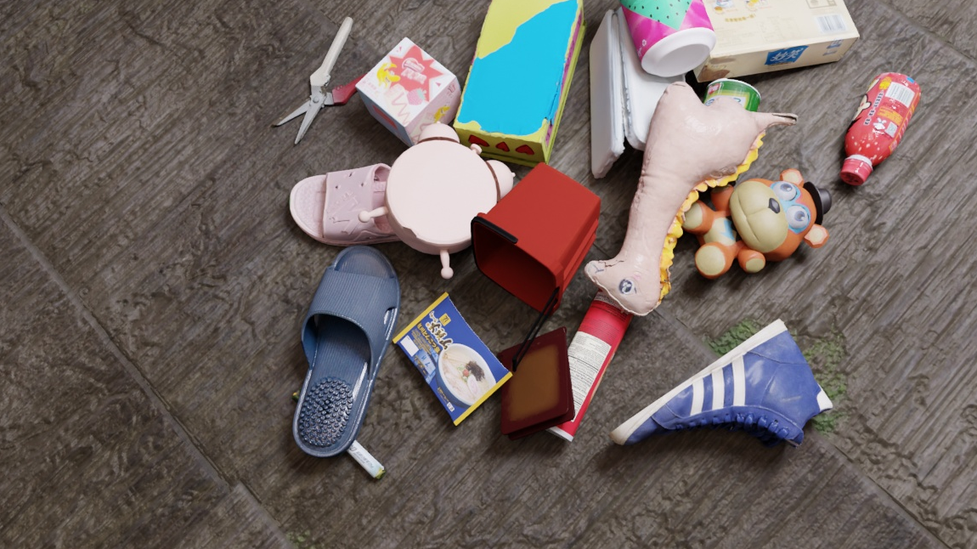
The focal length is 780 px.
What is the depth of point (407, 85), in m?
0.965
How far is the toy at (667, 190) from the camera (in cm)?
86.1
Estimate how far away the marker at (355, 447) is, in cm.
91.2
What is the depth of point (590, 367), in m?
0.869
